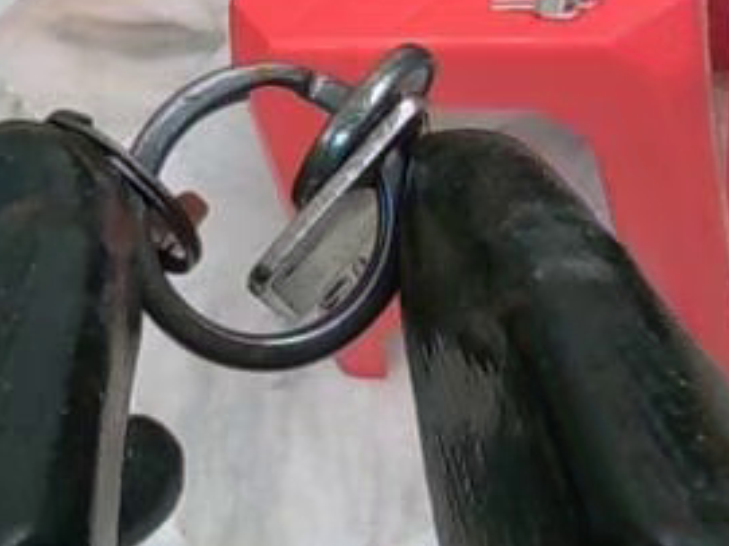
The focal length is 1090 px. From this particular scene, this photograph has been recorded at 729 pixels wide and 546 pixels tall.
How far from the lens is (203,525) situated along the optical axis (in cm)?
101.7

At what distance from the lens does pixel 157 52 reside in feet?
4.265

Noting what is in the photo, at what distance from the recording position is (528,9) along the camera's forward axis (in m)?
0.607

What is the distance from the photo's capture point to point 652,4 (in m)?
0.590

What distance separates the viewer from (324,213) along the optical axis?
99 millimetres

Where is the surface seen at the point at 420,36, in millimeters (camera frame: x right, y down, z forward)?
(31, -135, 620)

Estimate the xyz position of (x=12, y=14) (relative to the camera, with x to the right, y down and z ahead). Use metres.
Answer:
(-0.481, -0.349, 1.402)

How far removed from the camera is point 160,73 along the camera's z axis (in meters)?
1.282

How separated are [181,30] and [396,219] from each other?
4.160 feet

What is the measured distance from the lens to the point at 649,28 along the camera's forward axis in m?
0.591

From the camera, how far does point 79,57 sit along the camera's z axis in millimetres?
1329

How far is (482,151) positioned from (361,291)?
2.0 cm

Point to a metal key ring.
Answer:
(254, 211)
